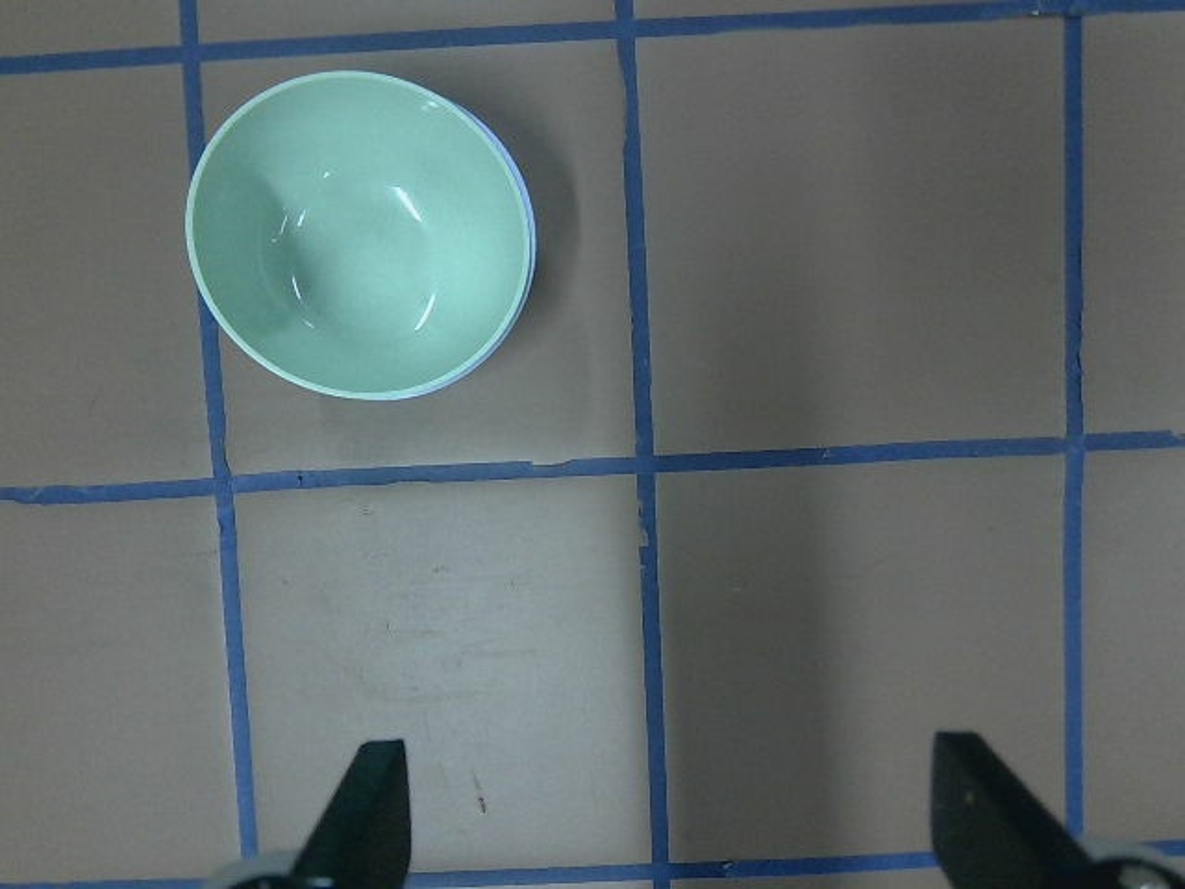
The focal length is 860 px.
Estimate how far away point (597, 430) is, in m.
0.488
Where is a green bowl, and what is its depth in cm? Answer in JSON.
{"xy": [360, 223], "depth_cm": 46.8}
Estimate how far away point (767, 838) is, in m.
0.502
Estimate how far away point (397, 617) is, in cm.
49.8
